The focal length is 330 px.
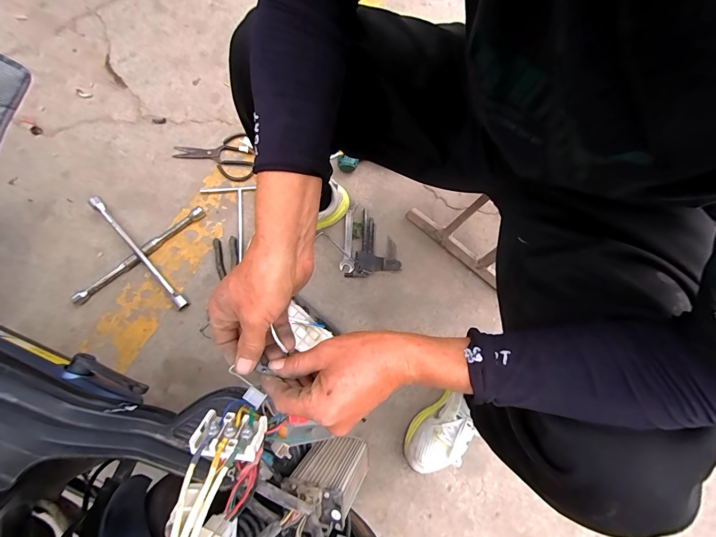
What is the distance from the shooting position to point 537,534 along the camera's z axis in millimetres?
688

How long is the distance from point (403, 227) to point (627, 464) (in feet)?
2.099

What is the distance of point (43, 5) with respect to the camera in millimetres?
953

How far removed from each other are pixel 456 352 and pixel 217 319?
0.702 ft

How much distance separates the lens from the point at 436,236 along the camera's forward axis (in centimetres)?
81.1

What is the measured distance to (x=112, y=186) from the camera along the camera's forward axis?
831 mm

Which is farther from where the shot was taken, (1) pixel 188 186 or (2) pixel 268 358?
(1) pixel 188 186

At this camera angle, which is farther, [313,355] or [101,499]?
[101,499]

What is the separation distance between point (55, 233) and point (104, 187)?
15.2 centimetres

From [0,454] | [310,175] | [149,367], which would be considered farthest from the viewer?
[149,367]

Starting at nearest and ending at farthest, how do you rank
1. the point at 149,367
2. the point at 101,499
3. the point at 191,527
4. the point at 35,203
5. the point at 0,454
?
1. the point at 191,527
2. the point at 0,454
3. the point at 101,499
4. the point at 149,367
5. the point at 35,203

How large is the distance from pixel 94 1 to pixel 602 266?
1.411m

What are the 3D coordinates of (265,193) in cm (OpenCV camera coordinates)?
(-7.9, -6.4, 28.6)

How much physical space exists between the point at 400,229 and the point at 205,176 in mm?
514

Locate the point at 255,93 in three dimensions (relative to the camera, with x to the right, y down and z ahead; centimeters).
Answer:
(-9.1, -15.5, 29.7)

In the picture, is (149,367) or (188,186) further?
(188,186)

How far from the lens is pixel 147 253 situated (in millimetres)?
785

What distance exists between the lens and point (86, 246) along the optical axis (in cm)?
79.1

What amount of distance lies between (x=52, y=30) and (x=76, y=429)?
112.9cm

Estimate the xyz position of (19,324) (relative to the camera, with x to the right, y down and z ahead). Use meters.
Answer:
(-0.739, 0.122, 0.731)

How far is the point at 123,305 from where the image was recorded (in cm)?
76.4

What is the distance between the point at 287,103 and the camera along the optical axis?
11.11 inches

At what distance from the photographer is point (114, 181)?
2.736ft
